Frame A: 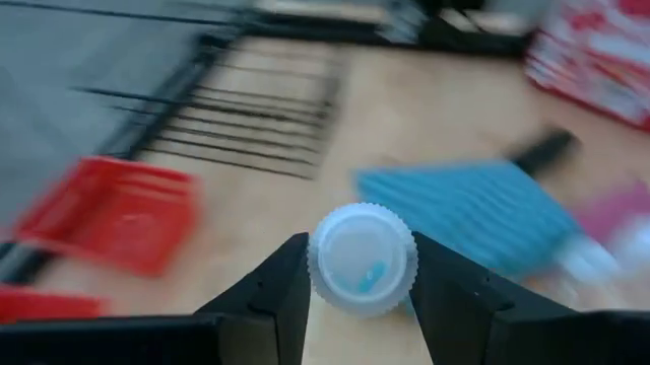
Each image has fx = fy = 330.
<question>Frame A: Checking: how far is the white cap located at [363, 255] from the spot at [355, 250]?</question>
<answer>0.003 meters.</answer>
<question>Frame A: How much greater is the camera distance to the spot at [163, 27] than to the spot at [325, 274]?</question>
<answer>2.379 meters.</answer>
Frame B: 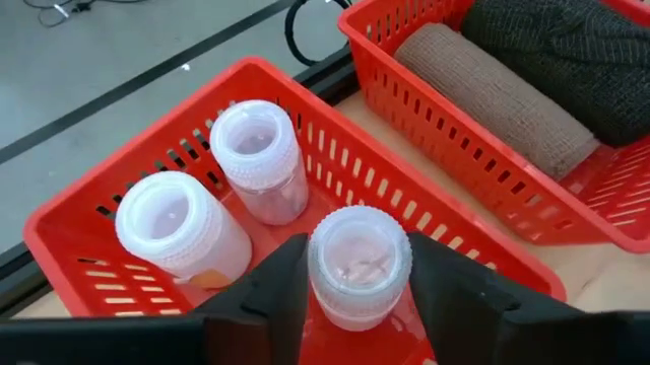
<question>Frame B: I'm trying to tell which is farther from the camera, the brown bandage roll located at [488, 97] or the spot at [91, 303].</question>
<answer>The brown bandage roll located at [488, 97].</answer>
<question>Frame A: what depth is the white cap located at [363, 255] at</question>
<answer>0.091 meters.</answer>
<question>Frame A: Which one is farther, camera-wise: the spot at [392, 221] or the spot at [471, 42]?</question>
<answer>The spot at [471, 42].</answer>
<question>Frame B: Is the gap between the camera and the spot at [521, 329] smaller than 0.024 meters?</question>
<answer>No.</answer>
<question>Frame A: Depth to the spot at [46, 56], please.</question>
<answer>2.260 meters.</answer>
